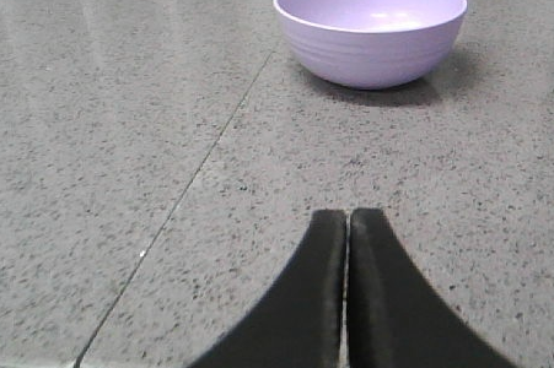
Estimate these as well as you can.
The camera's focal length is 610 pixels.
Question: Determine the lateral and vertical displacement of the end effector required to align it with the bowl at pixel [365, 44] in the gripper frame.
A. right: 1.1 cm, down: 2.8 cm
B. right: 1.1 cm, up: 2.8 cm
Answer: A

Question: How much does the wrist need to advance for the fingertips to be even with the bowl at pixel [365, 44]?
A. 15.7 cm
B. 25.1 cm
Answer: B

